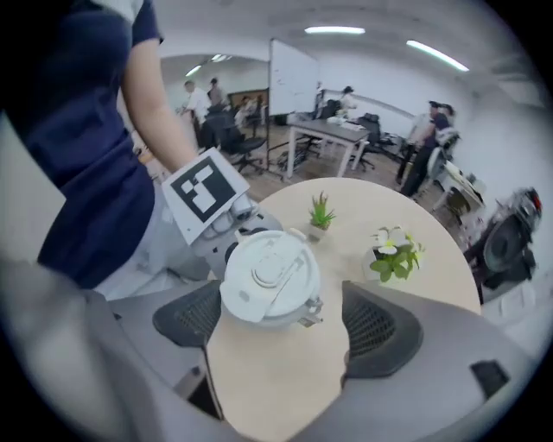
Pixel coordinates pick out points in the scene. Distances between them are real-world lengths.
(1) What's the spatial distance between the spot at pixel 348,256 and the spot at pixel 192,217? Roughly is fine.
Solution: Around 13 in, point to point.
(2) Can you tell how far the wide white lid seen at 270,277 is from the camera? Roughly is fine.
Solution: Estimated at 4 in.
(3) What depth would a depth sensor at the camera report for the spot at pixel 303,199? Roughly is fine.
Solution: Estimated at 18 in.
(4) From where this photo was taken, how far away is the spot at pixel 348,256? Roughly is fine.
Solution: Looks like 12 in.
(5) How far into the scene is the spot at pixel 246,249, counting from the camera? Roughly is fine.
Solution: Close to 5 in.
